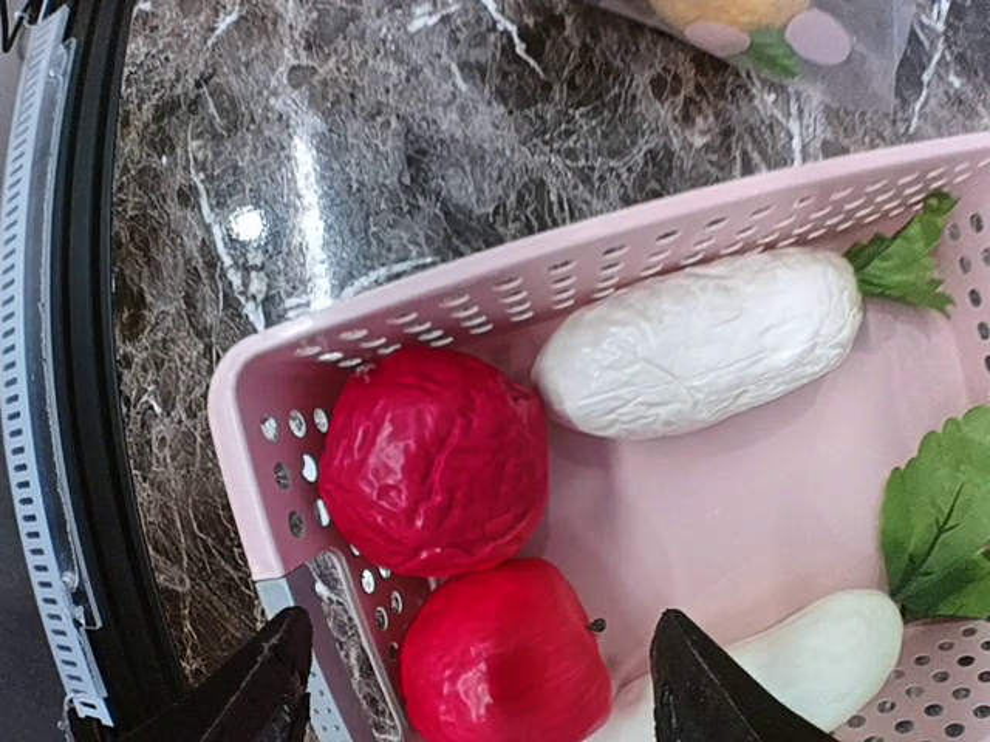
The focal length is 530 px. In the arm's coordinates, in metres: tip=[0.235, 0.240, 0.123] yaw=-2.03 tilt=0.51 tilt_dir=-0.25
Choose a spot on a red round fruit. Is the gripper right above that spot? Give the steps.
Red round fruit: pixel (435, 486)
Going straight down, the gripper lands at: (505, 558)
Gap right in the image ≈ -0.017 m
Gap up in the image ≈ 0.024 m
Image right, in the arm's axes = (cos(yaw), sin(yaw)) = (cos(-2.03), sin(-2.03)) = (-0.443, -0.896)
Image up, in the arm's axes = (-sin(yaw), cos(yaw)) = (0.896, -0.443)
Move = gap right · image right + gap up · image up = -0.017 · (-0.443, -0.896) + 0.024 · (0.896, -0.443) = (0.029, 0.005) m
New position = tip + move = (0.235, 0.240) + (0.029, 0.005) = (0.264, 0.245) m
Length of the move = √(0.029² + 0.005²) = 0.029 m
Lined up (within 0.02 m)? 0.029 ≥ 0.02, so no
